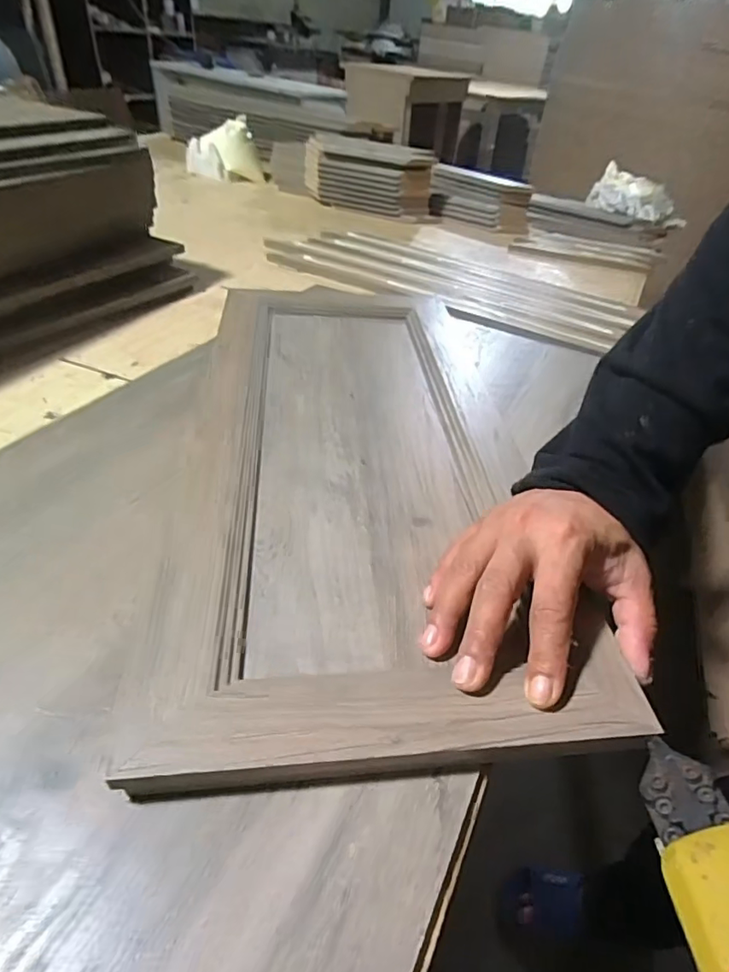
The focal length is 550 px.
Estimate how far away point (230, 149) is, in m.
0.983
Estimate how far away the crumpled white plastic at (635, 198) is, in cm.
110.5
